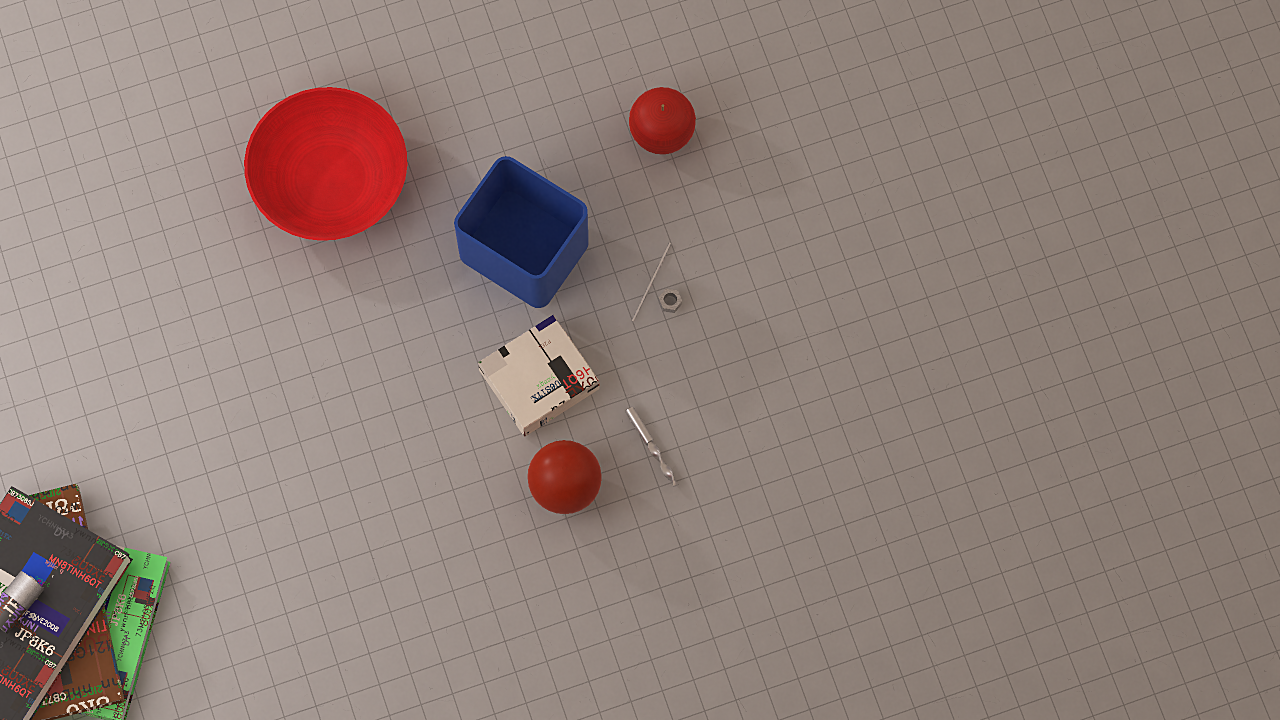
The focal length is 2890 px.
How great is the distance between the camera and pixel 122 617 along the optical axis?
2.572 m

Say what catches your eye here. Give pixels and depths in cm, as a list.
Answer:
- bin [522,231]: 269.5 cm
- bowl [325,163]: 271.2 cm

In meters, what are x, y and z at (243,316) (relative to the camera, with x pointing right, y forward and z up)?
(-0.367, 2.673, 0.040)

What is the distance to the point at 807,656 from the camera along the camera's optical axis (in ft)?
8.490

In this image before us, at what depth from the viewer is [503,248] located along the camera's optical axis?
2691mm

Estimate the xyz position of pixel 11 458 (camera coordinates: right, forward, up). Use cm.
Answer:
(-57.3, 263.4, -9.0)

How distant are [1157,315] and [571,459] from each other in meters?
0.567

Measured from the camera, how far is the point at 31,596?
2.515 meters

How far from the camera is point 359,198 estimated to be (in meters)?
2.702

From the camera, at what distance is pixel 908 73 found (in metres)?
2.746

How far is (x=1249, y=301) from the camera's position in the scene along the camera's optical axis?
2.684 meters

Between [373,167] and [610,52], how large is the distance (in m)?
0.252

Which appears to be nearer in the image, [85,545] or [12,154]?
[85,545]

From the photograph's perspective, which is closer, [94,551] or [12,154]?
[94,551]

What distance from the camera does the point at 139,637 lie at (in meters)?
2.567

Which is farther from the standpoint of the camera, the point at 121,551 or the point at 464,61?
the point at 464,61

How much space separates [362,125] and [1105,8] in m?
0.718

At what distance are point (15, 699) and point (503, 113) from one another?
2.317 ft
